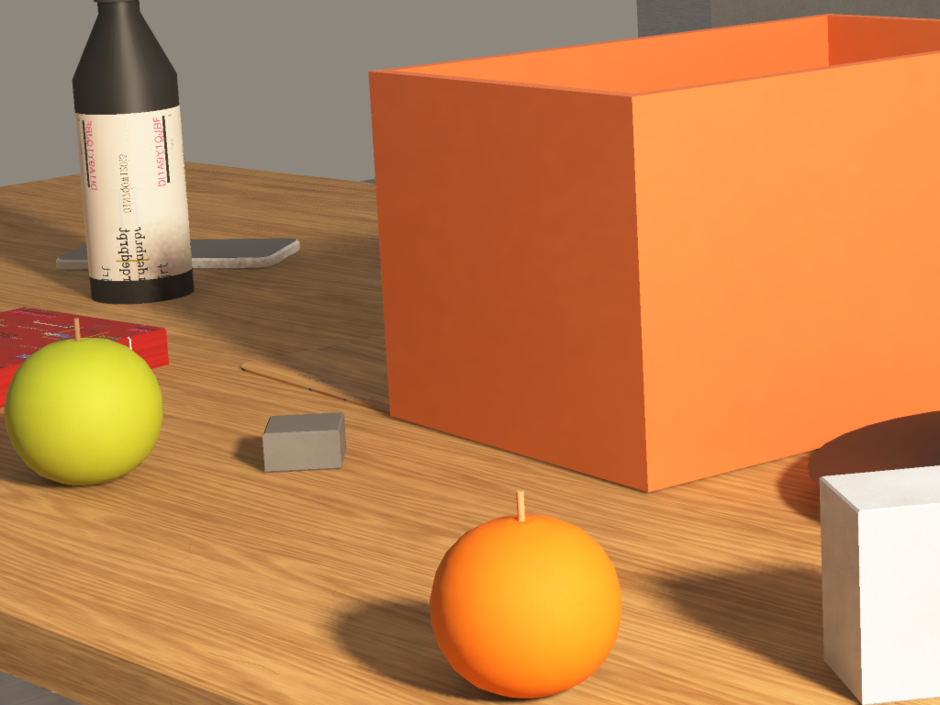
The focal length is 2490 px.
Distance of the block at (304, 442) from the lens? 44.8 in.
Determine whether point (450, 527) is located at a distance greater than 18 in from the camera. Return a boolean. True
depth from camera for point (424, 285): 46.7 in.
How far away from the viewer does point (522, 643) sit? 31.8 in.
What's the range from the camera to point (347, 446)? 46.5 in.
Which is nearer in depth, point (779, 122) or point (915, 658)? Point (915, 658).
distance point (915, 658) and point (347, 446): 16.8 in.
